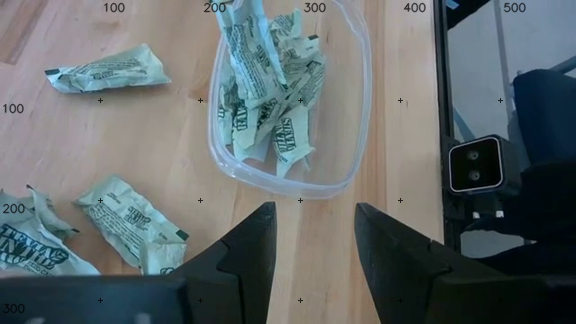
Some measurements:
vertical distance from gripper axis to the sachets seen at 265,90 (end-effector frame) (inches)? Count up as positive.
+1.5
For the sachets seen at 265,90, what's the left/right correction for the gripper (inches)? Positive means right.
-1.0
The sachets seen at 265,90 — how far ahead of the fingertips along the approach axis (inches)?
2.9
